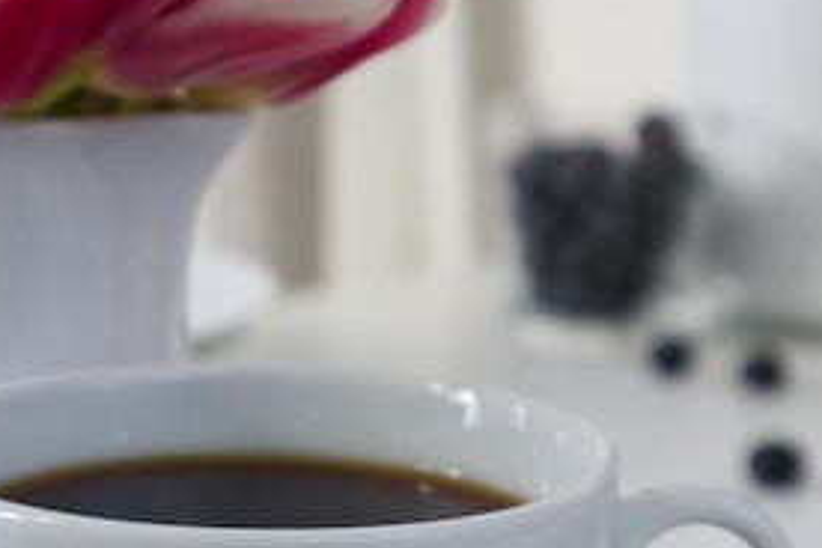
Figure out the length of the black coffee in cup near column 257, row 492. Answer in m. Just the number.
0.077
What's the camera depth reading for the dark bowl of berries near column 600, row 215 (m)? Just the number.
1.057
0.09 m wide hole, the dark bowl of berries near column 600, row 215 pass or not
yes
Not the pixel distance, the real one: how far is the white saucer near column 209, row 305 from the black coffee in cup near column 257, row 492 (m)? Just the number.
0.400
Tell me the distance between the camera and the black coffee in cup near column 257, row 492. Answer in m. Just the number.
0.598
